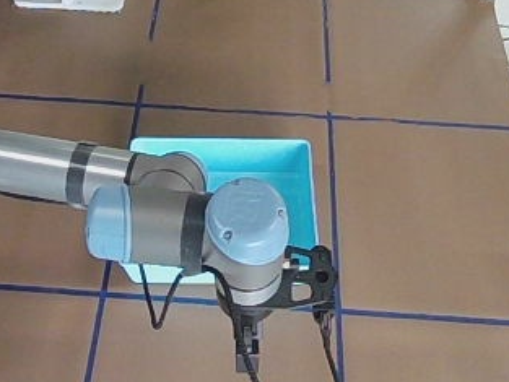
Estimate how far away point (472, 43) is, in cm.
135.5
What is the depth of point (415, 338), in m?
0.98
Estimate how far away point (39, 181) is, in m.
0.71
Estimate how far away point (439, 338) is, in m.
0.98
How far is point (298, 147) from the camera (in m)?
1.10
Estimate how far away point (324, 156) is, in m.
1.18
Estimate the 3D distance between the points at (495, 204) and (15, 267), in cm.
88.1
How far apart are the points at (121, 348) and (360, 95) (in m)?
0.69
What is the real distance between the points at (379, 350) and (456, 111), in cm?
53.7
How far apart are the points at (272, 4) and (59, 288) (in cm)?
80.4
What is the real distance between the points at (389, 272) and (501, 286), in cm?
19.0
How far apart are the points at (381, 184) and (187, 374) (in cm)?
49.9
